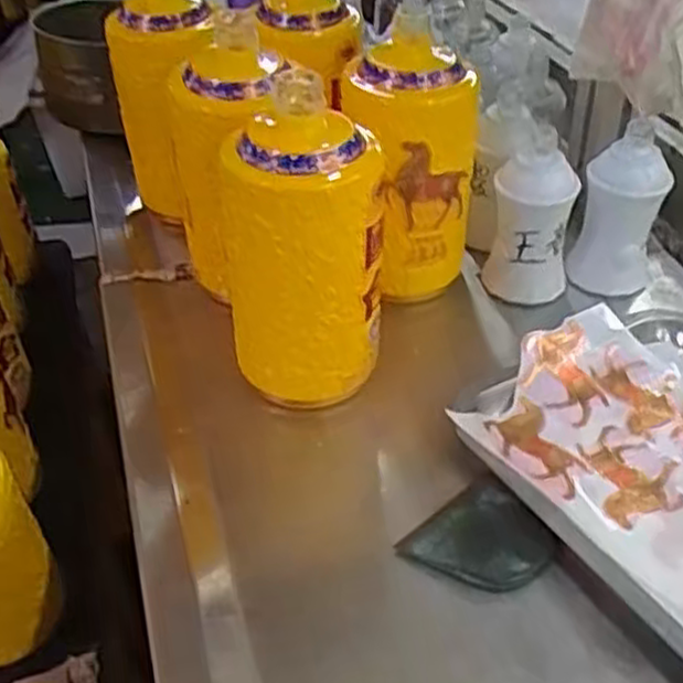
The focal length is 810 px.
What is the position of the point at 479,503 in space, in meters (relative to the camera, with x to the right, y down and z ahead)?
(0.073, 0.086, 0.430)

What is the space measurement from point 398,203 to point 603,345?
0.161m

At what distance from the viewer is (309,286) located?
1.449 feet

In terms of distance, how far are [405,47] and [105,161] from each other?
14.25 inches

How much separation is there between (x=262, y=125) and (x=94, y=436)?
2.445 ft

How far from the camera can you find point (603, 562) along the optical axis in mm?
408

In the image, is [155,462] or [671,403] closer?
[671,403]

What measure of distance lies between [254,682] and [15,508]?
23.1 cm

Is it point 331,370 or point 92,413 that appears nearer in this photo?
point 331,370

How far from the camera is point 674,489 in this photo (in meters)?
0.444

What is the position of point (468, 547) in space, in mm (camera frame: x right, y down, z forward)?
(64, 104, 409)

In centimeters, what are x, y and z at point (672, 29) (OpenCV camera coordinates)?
(19.9, -18.7, 48.6)

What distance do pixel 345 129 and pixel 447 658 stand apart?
268mm

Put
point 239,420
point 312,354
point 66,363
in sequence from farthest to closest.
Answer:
point 66,363 > point 239,420 > point 312,354

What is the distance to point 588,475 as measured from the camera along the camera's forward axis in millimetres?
451

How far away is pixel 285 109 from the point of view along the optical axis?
1.452 ft

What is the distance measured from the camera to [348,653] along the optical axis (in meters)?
0.372

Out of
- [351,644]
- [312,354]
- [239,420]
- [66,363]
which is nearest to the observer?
[351,644]

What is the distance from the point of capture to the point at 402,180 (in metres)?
0.509

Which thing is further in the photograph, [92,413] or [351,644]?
[92,413]

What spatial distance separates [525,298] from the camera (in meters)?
0.587

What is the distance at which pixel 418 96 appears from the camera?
493 mm

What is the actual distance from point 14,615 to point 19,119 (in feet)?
5.204
